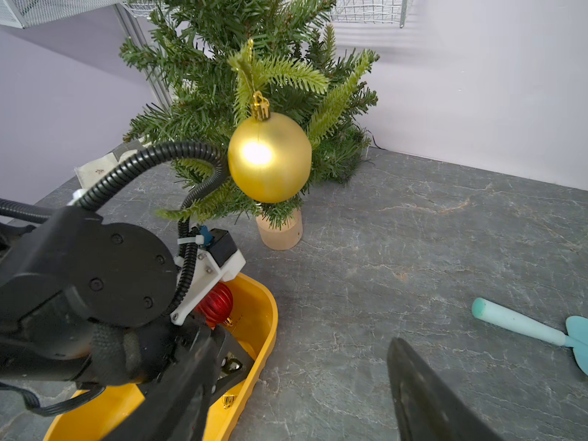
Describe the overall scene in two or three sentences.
An artificial evergreen tree with an ornament hanging from it stands on a grey, stone-look surface against a pale wall. On the left, a black robot arm with a ribbed cable reaches over a container that holds decorations. A utensil lies on the right, and dark gripper fingers show at the bottom edge.
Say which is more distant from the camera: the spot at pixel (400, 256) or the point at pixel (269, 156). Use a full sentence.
When the spot at pixel (400, 256) and the point at pixel (269, 156) are compared by camera distance, the farther is the spot at pixel (400, 256).
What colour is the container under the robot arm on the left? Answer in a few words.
Yellow-orange
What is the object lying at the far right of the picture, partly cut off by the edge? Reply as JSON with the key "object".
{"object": "utensil with a long handle, possibly a spatula or spoon"}
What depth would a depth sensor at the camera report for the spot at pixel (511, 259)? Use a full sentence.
The picture puts the spot at pixel (511, 259) at a depth of 387 millimeters.
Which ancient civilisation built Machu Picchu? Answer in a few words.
The Inca
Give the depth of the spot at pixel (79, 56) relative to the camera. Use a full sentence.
The camera is separated from the spot at pixel (79, 56) by 624 millimeters.
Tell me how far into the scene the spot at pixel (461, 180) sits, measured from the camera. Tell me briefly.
The depth of the spot at pixel (461, 180) is 504 millimeters.
